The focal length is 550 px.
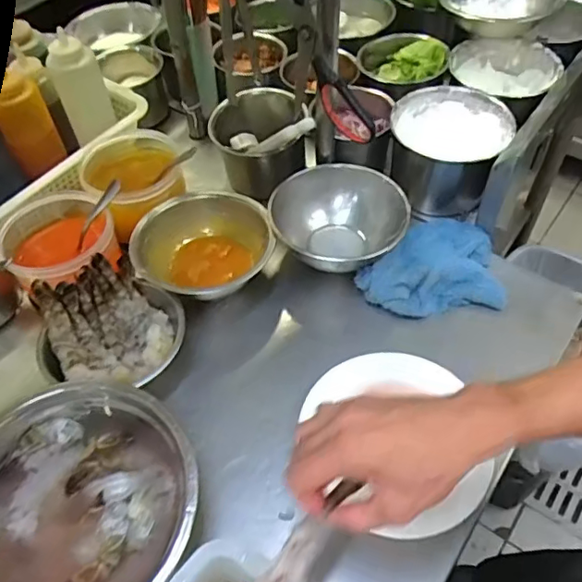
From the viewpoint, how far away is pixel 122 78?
37.02 inches

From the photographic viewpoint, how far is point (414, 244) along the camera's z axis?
68.7 centimetres

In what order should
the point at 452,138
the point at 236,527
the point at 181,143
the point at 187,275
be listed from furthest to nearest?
the point at 181,143
the point at 452,138
the point at 187,275
the point at 236,527

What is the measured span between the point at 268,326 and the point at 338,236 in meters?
0.157

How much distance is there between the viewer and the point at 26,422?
0.539 meters

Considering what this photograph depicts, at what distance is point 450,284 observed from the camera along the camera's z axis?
66.8cm

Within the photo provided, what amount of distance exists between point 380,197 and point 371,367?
23.3cm

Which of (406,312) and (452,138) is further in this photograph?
(452,138)

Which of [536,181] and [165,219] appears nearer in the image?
[165,219]

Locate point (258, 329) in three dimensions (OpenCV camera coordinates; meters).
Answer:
(-0.041, 0.048, 0.697)

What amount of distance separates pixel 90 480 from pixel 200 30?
61.7 cm

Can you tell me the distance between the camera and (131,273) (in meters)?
0.649

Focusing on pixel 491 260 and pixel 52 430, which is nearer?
pixel 52 430

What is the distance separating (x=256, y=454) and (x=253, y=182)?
39.1cm

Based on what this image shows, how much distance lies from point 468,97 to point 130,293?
51.9 centimetres

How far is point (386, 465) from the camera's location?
0.362 meters

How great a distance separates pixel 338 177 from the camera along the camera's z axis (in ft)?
2.414

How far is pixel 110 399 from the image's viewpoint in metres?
0.533

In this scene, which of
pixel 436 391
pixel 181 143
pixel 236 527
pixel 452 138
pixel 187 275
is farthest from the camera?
pixel 181 143

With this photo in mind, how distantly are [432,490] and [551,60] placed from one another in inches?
28.22

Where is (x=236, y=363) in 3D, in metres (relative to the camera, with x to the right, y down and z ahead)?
(-0.066, 0.087, 0.664)

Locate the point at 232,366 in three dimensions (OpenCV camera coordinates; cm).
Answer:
(-7.0, 9.0, 65.9)

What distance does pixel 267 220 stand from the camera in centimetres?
68.3
